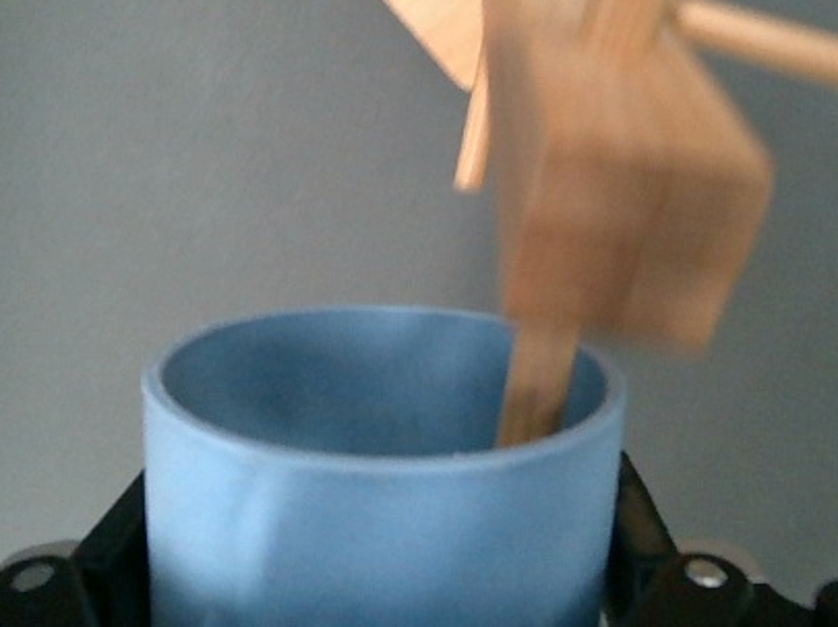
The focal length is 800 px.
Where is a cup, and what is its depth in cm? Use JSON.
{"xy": [350, 551], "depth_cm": 9.5}
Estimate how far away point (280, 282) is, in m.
0.507
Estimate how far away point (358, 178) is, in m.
0.467
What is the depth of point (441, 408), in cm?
16.2
